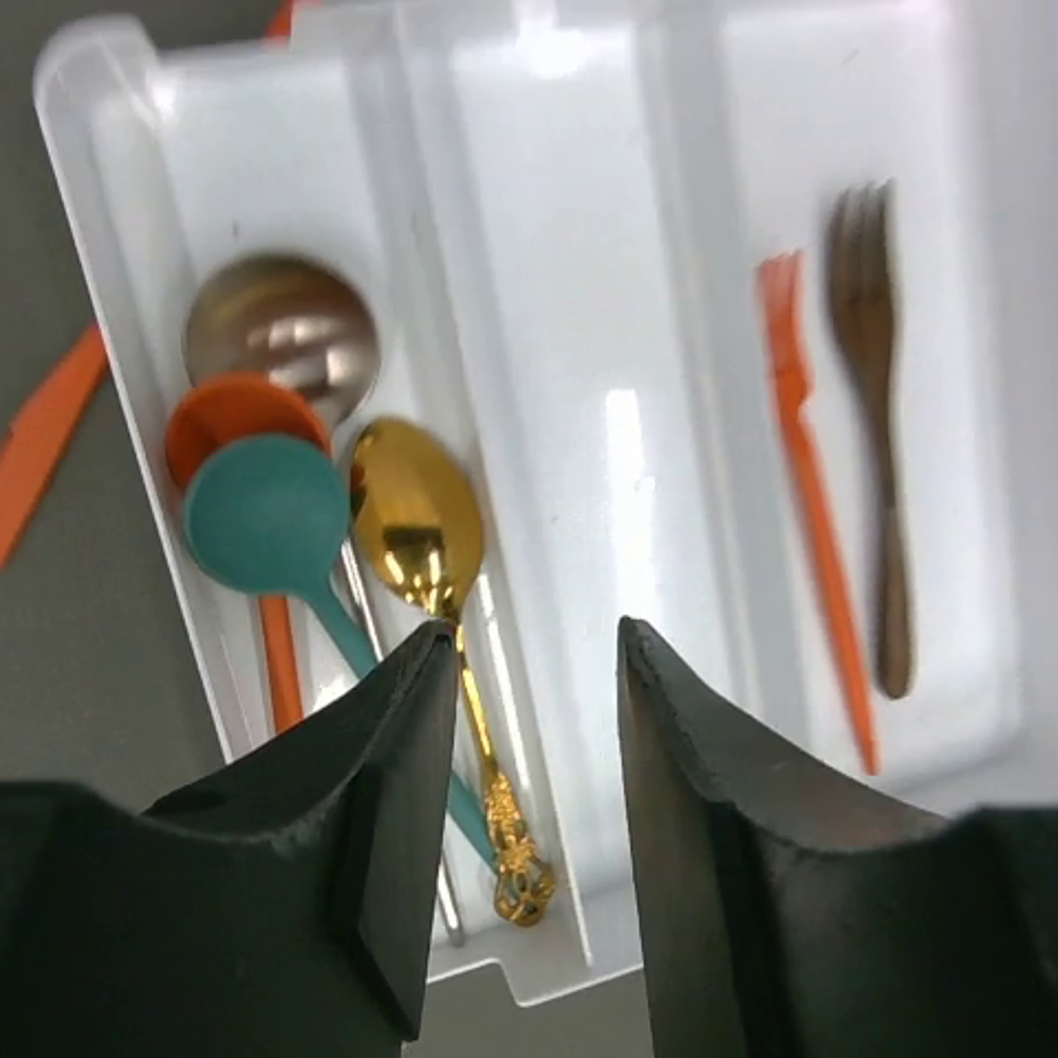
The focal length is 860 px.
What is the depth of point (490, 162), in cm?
23.8
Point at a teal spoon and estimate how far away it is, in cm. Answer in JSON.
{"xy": [267, 501], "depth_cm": 21.5}
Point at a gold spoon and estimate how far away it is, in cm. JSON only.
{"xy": [411, 497], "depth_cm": 24.0}
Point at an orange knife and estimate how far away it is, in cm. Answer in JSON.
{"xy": [783, 270], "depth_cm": 25.8}
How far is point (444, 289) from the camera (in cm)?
24.1
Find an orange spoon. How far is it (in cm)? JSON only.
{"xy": [234, 406], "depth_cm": 21.1}
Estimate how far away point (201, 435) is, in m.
0.212
